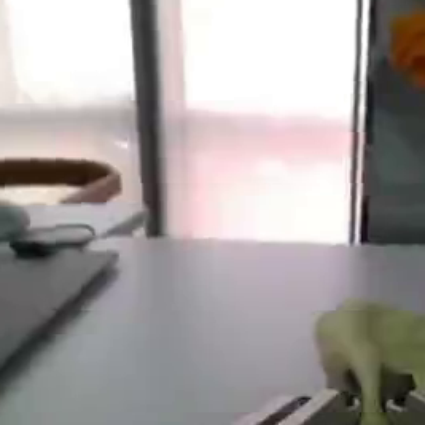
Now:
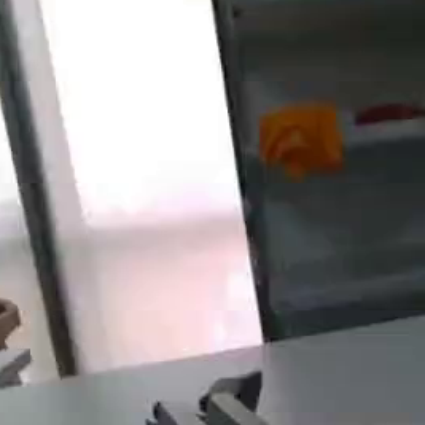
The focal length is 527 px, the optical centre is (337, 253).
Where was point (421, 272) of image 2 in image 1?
out of view
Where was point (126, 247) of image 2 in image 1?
[227, 135]
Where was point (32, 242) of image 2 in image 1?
[140, 114]
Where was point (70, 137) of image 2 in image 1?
[191, 13]
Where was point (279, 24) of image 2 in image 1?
out of view
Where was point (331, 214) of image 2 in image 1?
out of view
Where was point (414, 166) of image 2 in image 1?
out of view
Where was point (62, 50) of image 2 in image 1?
out of view
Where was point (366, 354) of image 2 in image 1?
out of view
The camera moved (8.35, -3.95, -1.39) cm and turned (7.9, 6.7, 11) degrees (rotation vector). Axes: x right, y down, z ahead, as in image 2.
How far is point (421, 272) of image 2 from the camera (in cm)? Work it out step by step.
In image 1: out of view, so can't triangulate
Depth by eye: about 127.2 cm
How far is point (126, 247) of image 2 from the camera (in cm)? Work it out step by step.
In image 1: (227, 135)
Lens distortion: small
With the camera's turn undone = (227, 135) rotated by (-7.9, -6.7, -11) degrees = (150, 236)
Parallax in x = 150 - 126 = 24 px
Pixels from centre = 150 - 337 = -187 px
Depth = (focal length * move right - pixels from centre * move ahead) / parallax = (527 * 8.35 - (-187) * (-1.39)) / 24 = (4400.45 - 259.93) / 24 = 4140.52 / 24 = 172.5 cm
